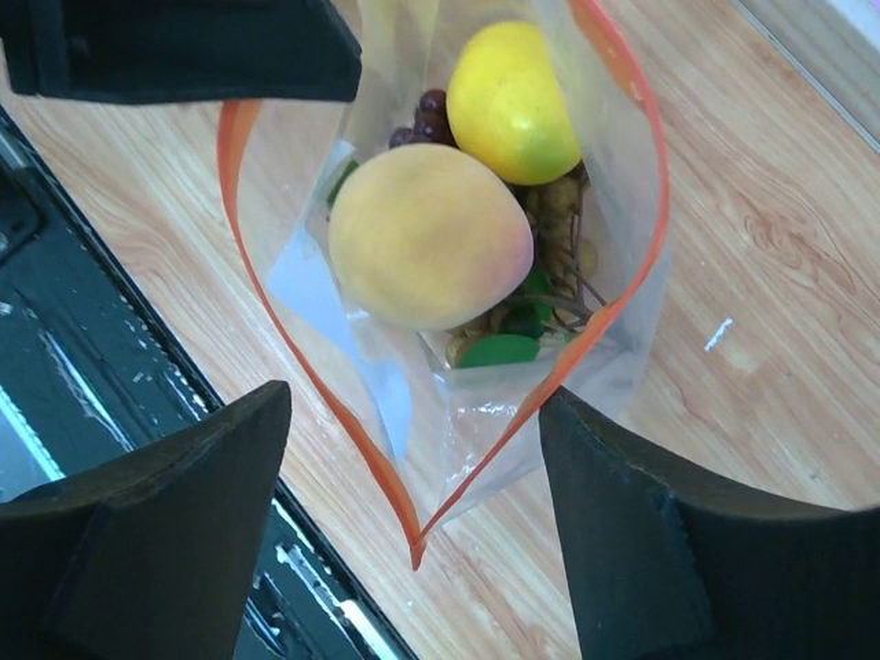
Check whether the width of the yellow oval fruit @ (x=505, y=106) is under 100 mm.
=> yes
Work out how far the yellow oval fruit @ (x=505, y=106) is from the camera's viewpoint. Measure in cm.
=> 21.5 cm
